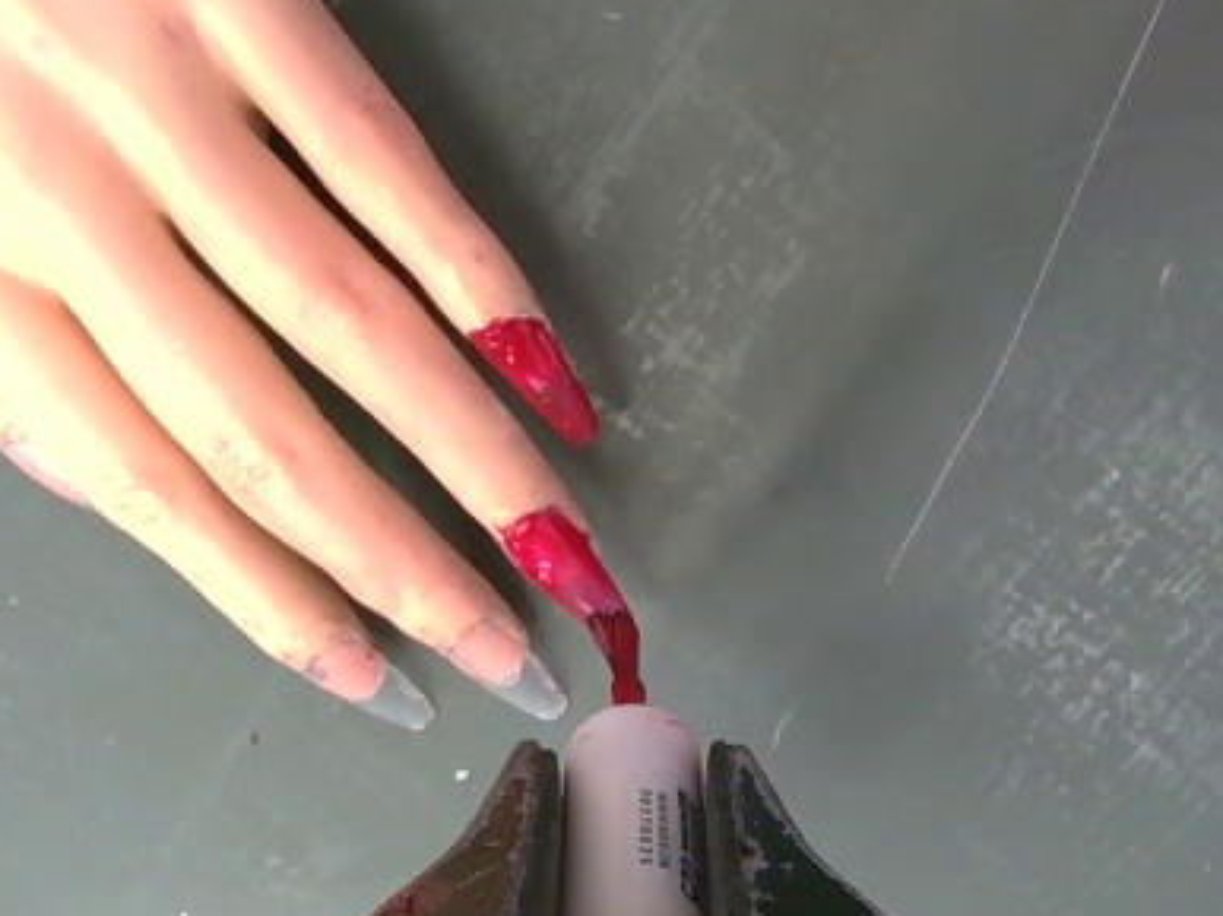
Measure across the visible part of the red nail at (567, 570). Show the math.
Actual size: about 2.5 cm
Endpoints: (527, 518), (635, 659)
Apparent size = sqrt((635 - 527)^2 + (659 - 518)^2) = 178 px
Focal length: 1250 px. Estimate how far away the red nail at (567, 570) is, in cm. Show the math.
Depth = focal length * actual size / apparent size = 1250 * 2.5 / 178 = 17.6 cm
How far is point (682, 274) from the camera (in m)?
0.17
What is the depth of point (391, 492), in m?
0.17
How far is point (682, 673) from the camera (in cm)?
19.5
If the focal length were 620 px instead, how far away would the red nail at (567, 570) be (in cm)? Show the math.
Depth = focal length * actual size / apparent size = 620 * 2.5 / 178 = 8.7 cm
